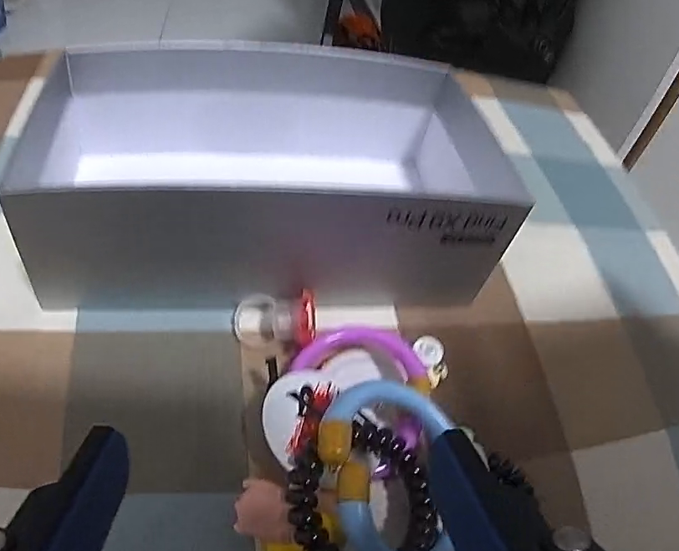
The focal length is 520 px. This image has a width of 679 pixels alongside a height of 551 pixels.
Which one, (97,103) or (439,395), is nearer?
(439,395)

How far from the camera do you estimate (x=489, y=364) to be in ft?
0.669

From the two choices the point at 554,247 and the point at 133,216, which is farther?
the point at 554,247

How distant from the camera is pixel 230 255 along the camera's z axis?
0.585 ft

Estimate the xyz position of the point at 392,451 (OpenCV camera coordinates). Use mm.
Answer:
(18, 55, 155)

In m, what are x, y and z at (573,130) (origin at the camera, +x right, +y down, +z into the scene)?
(0.177, -0.109, 0.348)

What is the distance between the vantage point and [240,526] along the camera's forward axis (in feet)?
0.438

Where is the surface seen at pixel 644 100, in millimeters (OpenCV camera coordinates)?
(297, -170, 414)

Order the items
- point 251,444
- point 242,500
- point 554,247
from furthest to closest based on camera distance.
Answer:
point 554,247, point 251,444, point 242,500

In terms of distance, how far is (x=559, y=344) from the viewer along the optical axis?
21.9cm

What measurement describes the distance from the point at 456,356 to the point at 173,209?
12.3 centimetres

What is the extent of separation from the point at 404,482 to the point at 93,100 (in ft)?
0.694

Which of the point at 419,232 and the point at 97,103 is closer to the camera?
the point at 419,232

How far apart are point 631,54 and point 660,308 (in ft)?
1.027

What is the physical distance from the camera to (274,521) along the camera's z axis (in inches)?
5.18

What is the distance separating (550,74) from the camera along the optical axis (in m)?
0.553

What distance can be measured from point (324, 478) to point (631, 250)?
239 millimetres

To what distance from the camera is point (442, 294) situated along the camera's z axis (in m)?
0.213

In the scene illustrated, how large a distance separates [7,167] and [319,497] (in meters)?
0.140

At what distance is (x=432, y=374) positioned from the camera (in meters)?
0.191

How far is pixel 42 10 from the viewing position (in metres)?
1.148

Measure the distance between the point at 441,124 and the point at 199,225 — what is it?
0.448ft

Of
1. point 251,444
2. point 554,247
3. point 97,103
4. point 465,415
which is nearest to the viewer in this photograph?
point 251,444
